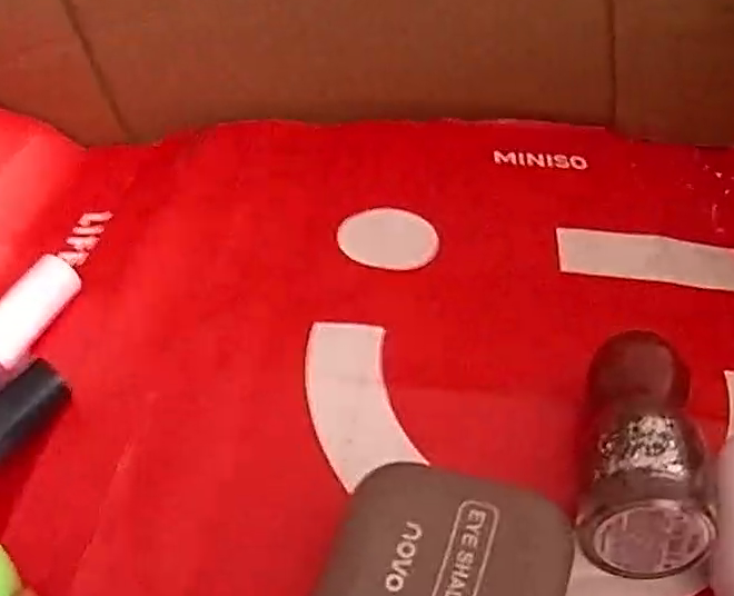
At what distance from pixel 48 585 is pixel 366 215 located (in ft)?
0.51

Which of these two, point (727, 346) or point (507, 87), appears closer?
point (727, 346)

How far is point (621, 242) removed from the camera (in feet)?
0.71

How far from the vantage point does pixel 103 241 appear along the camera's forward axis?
24.7 cm

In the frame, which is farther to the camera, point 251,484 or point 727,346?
point 727,346

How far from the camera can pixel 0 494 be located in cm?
16.2

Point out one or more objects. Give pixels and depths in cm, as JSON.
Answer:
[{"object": "glitter polish bottle", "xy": [641, 460], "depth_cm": 12.6}, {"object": "brown eye shadow case", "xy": [440, 588], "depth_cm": 11.7}]

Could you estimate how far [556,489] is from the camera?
0.15 m

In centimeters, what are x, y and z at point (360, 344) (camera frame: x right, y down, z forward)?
(-0.2, 1.3, 18.9)

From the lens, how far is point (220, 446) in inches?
6.57

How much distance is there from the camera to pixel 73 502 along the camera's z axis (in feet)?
0.52

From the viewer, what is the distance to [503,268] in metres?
0.21

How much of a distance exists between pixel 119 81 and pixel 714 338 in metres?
0.25

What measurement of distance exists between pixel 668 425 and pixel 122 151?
257 millimetres

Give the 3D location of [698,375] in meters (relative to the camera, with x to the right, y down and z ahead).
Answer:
(0.094, 0.014, 0.176)

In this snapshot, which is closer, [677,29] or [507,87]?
[677,29]

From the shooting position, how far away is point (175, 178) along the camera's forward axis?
267 millimetres

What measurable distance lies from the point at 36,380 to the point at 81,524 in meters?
0.05
